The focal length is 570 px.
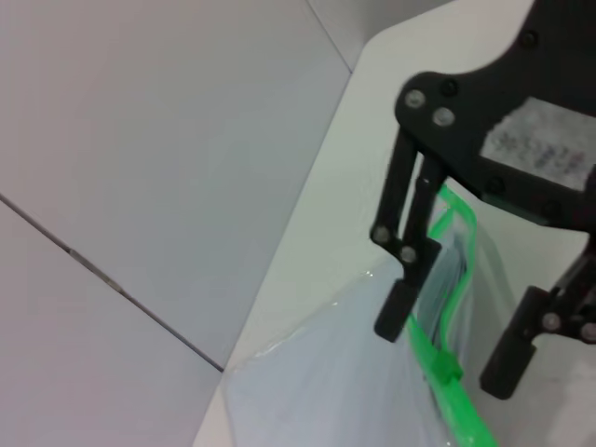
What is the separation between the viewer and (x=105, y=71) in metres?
0.408

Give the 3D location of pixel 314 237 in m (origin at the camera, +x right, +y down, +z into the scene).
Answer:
(0.020, 0.011, 0.504)

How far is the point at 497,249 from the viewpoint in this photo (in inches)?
14.54

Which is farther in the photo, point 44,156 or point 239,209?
point 239,209

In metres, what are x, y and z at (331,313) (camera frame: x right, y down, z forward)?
(0.030, 0.066, 0.426)

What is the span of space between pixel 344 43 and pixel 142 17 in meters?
0.293

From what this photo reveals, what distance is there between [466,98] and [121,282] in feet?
1.040

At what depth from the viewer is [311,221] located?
0.525m

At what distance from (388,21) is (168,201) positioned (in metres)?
0.420

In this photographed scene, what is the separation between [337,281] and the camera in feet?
1.463

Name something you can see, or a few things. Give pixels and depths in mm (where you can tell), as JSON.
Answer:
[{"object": "small green slider", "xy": [449, 370]}, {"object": "translucent pale pouch", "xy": [317, 392], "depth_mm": 386}]

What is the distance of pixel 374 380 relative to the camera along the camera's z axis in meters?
0.362

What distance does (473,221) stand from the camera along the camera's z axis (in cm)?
39.6

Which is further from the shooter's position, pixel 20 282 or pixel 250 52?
pixel 250 52

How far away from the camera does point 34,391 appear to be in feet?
1.136

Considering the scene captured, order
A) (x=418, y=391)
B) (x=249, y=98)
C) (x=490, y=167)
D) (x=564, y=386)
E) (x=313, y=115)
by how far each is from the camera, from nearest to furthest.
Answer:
(x=490, y=167), (x=564, y=386), (x=418, y=391), (x=249, y=98), (x=313, y=115)

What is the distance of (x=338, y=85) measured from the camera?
648 mm

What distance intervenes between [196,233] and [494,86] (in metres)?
0.348
